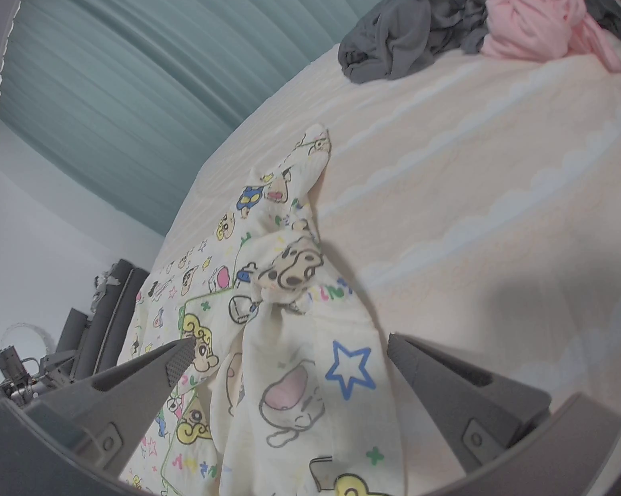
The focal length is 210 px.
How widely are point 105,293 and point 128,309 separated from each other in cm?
25.8

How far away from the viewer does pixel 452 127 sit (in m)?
0.131

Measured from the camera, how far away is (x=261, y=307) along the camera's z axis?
0.425 ft

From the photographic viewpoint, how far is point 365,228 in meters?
0.143

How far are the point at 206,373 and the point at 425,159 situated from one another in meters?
0.241

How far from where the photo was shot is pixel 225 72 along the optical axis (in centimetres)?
96.0

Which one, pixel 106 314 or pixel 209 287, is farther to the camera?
pixel 106 314

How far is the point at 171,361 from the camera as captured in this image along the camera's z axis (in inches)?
2.59

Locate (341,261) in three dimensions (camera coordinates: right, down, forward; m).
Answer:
(0.021, 0.010, 0.141)

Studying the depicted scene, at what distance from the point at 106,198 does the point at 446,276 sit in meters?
2.593

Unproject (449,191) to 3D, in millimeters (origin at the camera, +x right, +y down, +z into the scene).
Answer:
(87, -33, 114)

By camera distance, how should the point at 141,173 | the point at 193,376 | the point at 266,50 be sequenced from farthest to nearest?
the point at 141,173 → the point at 266,50 → the point at 193,376

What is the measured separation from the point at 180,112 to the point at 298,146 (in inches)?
58.12

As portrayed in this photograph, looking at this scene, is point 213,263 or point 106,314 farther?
point 106,314

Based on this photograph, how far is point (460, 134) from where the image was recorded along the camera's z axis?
0.406ft

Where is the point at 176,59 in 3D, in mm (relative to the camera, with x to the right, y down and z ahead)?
(-797, -1177, 815)

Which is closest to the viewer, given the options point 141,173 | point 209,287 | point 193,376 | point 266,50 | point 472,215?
point 472,215

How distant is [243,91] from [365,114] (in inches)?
51.23

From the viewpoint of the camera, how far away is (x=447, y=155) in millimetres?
125

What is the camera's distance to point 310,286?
12.3cm

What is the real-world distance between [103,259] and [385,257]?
2.553 meters

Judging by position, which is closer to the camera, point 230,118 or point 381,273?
point 381,273

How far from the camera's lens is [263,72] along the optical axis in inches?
39.38
